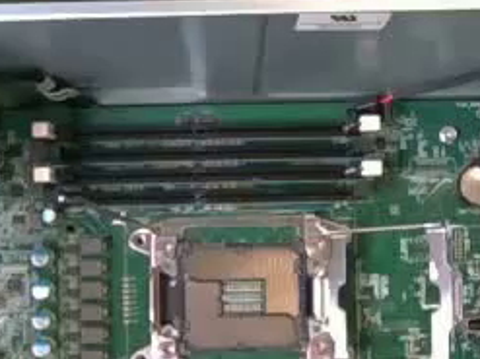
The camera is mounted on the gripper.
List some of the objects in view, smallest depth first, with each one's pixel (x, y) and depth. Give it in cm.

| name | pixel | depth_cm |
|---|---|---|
| black RAM slot | [313, 195] | 35.9 |
| black RAM slot | [115, 183] | 35.9 |
| black RAM slot | [193, 173] | 35.9 |

